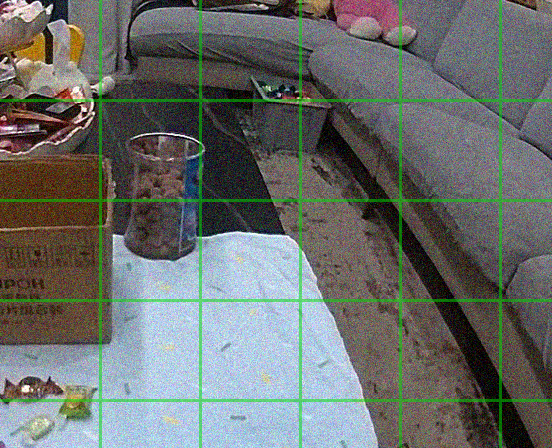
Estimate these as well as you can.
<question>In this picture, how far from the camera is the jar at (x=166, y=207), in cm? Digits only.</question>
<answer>61.1</answer>
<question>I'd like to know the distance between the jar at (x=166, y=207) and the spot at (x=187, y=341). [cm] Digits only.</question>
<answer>17.2</answer>
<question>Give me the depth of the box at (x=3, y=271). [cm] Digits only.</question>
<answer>41.6</answer>
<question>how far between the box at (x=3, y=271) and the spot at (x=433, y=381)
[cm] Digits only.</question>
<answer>100.1</answer>
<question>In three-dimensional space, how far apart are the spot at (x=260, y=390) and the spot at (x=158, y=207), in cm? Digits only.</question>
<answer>25.6</answer>
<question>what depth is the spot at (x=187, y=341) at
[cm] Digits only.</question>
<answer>53.1</answer>
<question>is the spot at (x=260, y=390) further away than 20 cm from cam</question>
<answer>yes</answer>
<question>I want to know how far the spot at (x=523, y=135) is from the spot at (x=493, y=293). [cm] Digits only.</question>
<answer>85.6</answer>
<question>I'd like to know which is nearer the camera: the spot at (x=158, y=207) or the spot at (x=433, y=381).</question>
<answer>spot at (x=158, y=207)</answer>
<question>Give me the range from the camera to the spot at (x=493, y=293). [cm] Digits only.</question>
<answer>102.1</answer>
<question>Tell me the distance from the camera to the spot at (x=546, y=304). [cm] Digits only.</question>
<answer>84.2</answer>
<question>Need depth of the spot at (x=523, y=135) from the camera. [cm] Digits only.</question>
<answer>161.8</answer>
